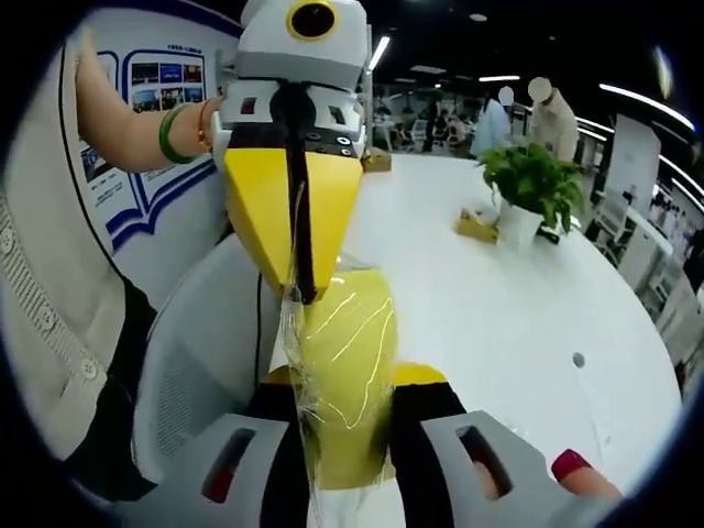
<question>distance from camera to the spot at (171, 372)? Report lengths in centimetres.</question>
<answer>21.1 cm</answer>
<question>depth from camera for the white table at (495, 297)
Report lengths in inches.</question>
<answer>17.6 in</answer>
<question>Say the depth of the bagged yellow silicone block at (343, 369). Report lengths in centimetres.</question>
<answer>7.6 cm</answer>
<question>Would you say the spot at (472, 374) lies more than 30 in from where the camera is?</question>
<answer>Nope</answer>
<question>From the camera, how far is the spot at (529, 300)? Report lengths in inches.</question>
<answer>16.8 in</answer>
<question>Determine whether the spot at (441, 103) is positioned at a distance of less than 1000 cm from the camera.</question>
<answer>Yep</answer>
